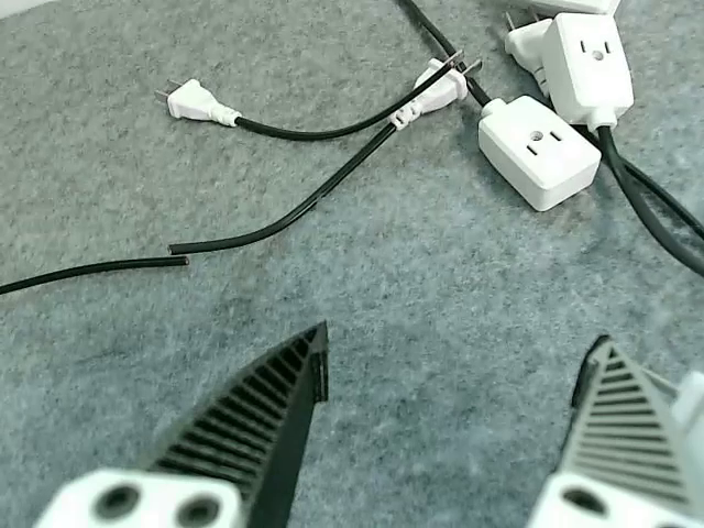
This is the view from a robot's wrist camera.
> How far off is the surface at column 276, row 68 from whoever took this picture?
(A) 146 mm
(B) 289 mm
B
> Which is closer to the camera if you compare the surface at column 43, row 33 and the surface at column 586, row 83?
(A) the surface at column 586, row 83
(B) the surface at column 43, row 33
A
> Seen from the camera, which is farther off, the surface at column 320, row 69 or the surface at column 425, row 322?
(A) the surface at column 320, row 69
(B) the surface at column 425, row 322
A
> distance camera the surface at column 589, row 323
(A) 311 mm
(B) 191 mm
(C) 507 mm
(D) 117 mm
B
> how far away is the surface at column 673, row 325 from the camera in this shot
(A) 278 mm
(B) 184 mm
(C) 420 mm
B
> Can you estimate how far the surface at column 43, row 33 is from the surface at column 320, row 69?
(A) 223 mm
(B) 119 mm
A
